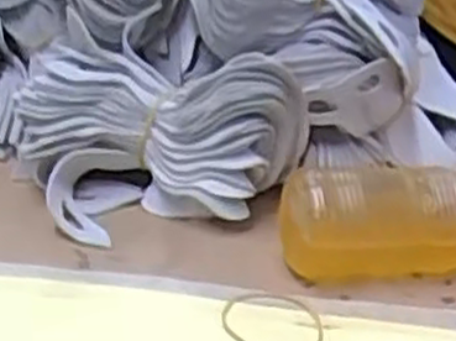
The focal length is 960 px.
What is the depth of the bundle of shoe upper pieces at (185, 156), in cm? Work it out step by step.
Edges: (18, 144), (307, 144)
Actual size: about 14.4 cm
Size in pixels = 307 - 18 = 289 px
Distance from the camera = focal length * actual size / size in pixels = 960 * 14.4 / 289 = 47.8 cm
